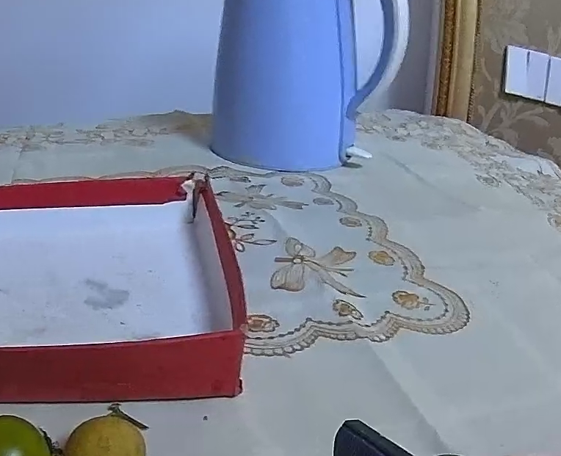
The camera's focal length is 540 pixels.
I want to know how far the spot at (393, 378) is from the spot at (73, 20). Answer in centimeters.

112.4 cm

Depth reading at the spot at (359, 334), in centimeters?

29.4 cm

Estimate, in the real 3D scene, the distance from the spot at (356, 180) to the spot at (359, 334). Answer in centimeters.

26.8 cm

